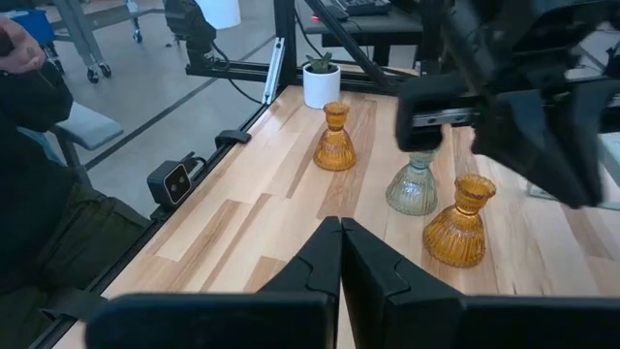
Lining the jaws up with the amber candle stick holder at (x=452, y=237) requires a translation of 14.2 centimeters to the right and 12.4 centimeters down.
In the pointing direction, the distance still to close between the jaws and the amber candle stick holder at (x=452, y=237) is 19.8 centimeters.
